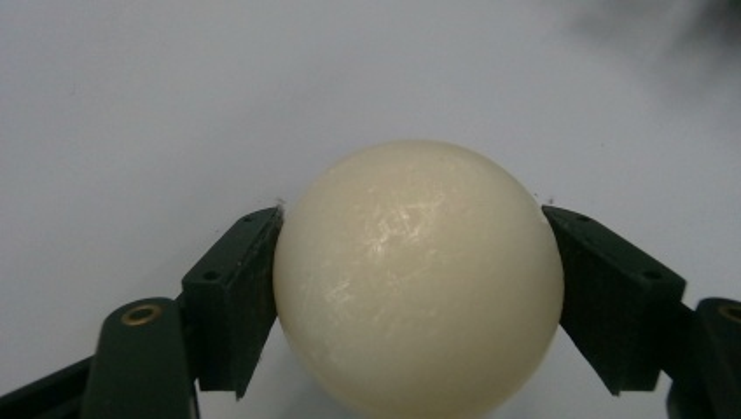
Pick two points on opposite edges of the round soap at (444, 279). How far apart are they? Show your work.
Physical size ≈ 6.1 cm
Endpoints: (275, 279), (561, 279)
Size in the image = 561 - 275 = 286 px
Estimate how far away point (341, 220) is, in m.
0.078
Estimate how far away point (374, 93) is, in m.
0.183
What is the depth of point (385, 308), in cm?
7.1
